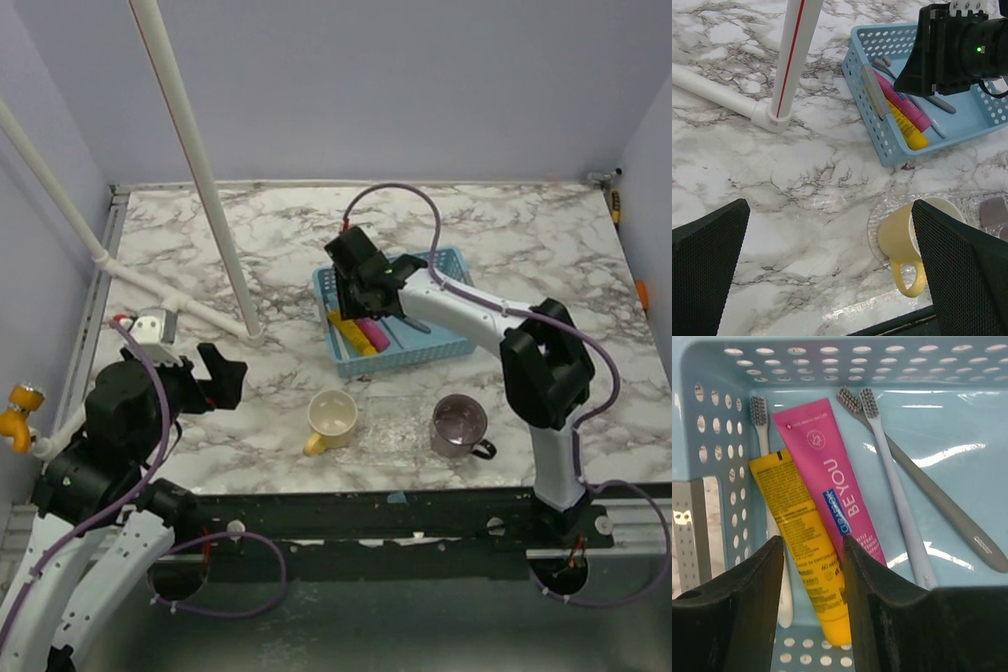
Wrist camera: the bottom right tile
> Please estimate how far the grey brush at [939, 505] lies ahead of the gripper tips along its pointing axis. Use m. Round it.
0.05 m.
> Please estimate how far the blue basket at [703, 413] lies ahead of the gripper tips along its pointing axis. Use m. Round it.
0.04 m.
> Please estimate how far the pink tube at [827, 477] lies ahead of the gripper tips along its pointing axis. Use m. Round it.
0.05 m.
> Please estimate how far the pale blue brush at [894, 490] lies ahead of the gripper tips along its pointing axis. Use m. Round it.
0.06 m.
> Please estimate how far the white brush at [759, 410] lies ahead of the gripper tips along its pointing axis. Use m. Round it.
0.09 m.
